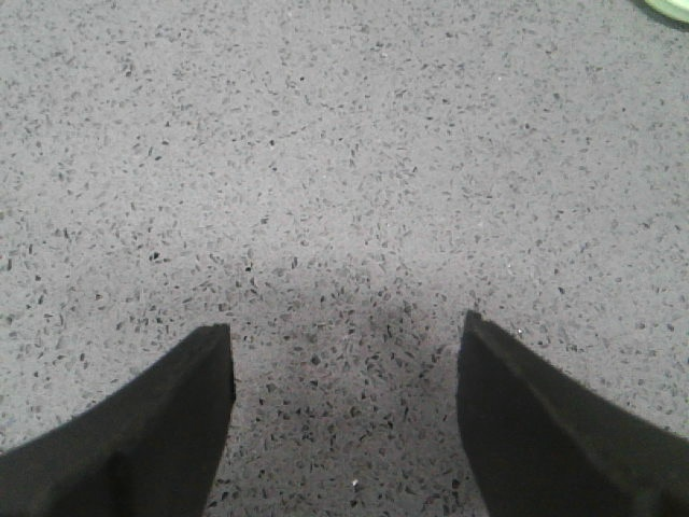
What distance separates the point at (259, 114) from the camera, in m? 0.211 m.
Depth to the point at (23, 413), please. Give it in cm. 16.8 cm.
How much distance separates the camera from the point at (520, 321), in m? 0.191 m.
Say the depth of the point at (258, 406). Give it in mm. 173 mm.
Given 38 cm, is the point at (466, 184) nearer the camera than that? Yes.
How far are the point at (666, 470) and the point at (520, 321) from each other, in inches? 5.0 in.
